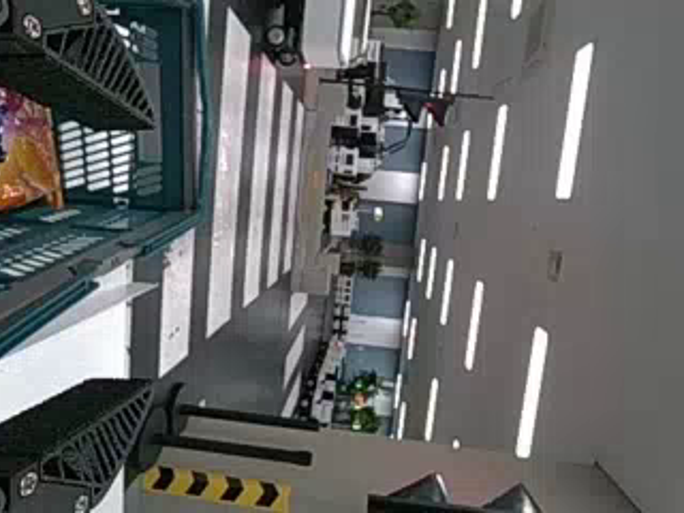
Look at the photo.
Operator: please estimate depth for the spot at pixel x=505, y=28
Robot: 654.3 cm
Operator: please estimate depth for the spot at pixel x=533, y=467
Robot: 295.7 cm
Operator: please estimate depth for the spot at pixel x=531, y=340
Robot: 441.1 cm
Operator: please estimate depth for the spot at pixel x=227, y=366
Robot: 388.9 cm
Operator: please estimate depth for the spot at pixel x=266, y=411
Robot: 583.2 cm
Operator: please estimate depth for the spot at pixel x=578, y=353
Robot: 345.4 cm
